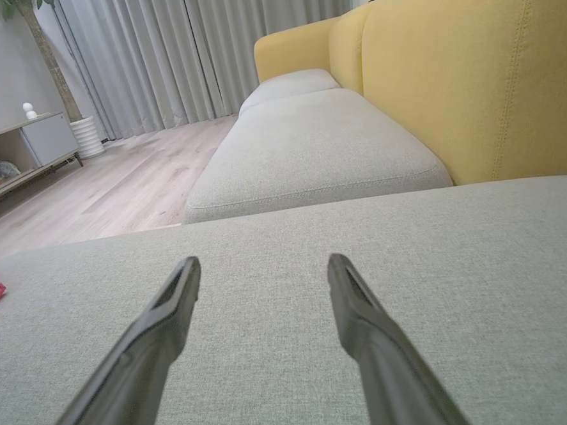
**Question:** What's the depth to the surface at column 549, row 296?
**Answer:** The camera is 9.8in from the surface at column 549, row 296.

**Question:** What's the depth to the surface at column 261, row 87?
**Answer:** The camera is 89.2in from the surface at column 261, row 87.

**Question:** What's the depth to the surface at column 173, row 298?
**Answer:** The camera is 3.4in from the surface at column 173, row 298.

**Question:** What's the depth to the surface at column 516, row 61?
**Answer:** The camera is 19.3in from the surface at column 516, row 61.

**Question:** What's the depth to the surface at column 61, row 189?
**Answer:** The camera is 89.5in from the surface at column 61, row 189.

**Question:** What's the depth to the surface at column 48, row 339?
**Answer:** The camera is 11.4in from the surface at column 48, row 339.

